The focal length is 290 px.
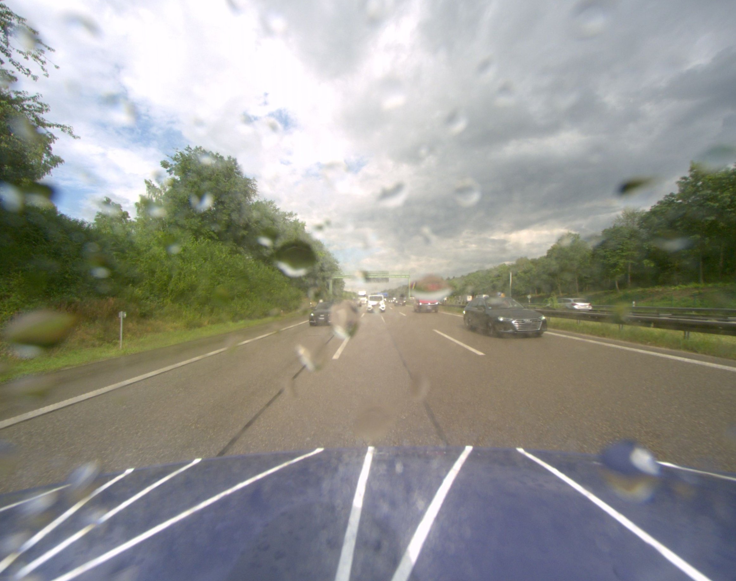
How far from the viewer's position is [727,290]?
29.2 metres

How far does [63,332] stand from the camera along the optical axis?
10930 millimetres

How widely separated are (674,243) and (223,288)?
62.4 metres

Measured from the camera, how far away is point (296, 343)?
11.2 meters

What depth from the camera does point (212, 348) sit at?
35.5 feet

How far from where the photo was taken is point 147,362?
852 centimetres

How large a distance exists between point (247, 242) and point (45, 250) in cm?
2129

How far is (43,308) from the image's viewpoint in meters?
10.8

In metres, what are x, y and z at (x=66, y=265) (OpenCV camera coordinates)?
(-14.08, -1.15, 13.77)

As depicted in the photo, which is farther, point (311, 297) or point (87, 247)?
point (311, 297)

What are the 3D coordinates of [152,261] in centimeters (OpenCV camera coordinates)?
(-1277, -166, 1741)

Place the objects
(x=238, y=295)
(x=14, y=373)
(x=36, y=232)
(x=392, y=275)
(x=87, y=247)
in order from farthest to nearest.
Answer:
(x=392, y=275), (x=238, y=295), (x=87, y=247), (x=36, y=232), (x=14, y=373)

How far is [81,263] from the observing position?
14.3 meters

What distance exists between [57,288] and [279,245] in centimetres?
2978

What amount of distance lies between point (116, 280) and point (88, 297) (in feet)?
8.09

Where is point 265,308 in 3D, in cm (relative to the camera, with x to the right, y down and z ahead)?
(-1012, 181, 2861)

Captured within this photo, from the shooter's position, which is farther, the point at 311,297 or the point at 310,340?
the point at 311,297

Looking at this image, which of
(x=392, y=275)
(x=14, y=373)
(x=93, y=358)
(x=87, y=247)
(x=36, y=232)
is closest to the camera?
(x=14, y=373)

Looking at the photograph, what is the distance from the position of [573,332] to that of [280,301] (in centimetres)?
3052

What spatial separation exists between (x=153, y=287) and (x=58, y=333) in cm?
632

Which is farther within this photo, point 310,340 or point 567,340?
point 310,340

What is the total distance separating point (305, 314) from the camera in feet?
110

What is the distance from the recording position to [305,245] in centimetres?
5431
